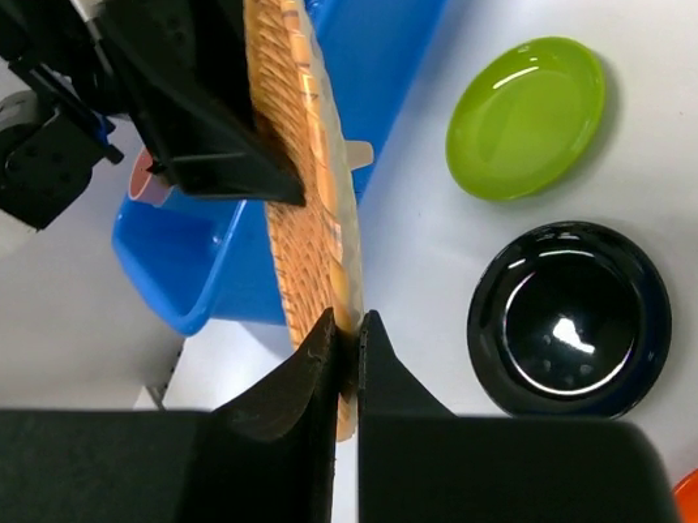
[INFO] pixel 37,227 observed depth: 13.1 in
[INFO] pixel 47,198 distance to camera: 12.8 in
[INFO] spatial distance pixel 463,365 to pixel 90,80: 13.3 in
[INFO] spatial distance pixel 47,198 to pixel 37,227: 0.9 in
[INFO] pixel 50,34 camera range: 11.3 in
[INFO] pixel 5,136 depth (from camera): 11.9 in
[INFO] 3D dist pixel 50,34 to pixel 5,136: 2.5 in
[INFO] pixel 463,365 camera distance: 16.7 in
